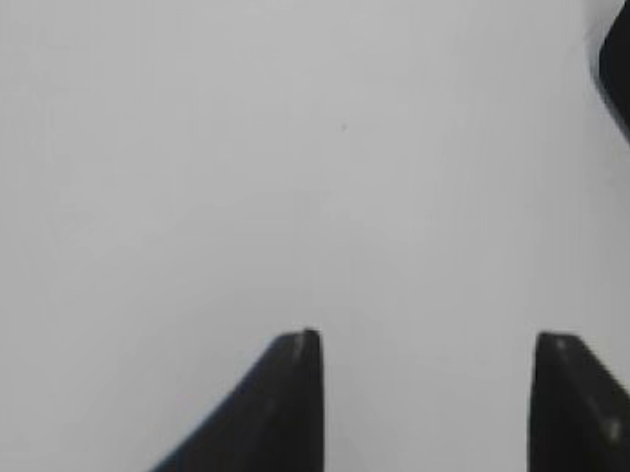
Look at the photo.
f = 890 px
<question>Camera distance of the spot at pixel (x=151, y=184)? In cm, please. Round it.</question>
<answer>The camera is 45 centimeters from the spot at pixel (x=151, y=184).</answer>
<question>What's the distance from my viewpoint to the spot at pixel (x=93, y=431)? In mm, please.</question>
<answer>About 376 millimeters.</answer>
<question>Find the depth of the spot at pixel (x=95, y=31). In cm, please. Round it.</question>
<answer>Approximately 52 centimeters.</answer>
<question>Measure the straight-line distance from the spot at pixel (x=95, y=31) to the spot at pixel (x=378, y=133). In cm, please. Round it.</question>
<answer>Estimated: 18 centimeters.</answer>
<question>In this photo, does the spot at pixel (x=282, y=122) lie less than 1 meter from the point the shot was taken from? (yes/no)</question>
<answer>yes</answer>
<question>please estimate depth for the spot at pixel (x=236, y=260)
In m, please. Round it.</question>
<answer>Estimated at 0.42 meters.</answer>
